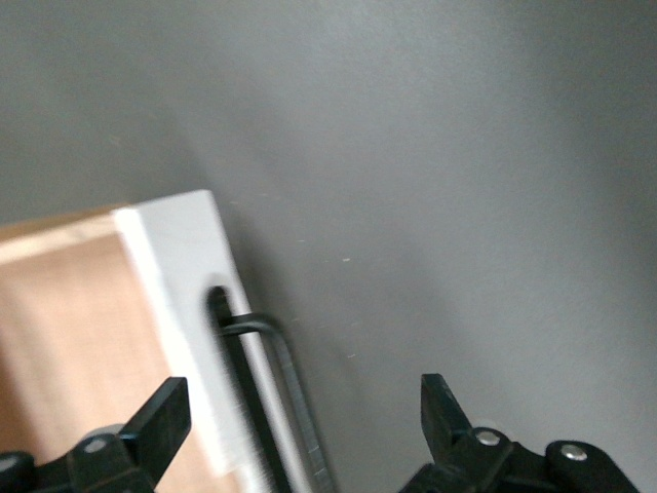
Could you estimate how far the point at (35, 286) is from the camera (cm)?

27.4cm

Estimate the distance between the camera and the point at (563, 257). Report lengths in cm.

33.7cm

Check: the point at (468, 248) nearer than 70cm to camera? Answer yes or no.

yes

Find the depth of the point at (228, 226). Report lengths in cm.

37.2cm

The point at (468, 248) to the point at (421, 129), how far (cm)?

10.9cm

